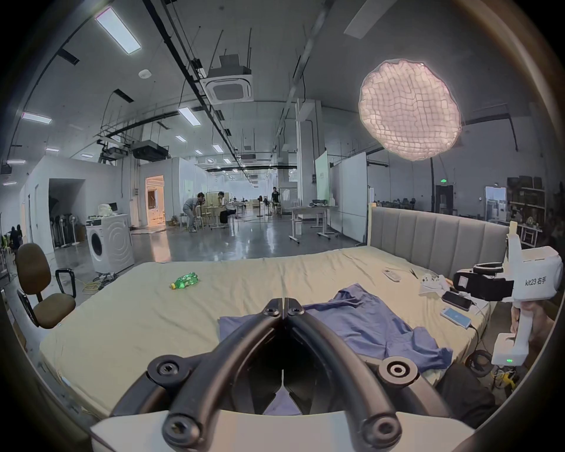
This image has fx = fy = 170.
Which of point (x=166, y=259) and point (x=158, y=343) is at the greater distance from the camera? point (x=166, y=259)
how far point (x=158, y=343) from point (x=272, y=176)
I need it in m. 7.96
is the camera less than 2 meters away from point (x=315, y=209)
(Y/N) N.
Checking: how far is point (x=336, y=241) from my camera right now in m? 3.50
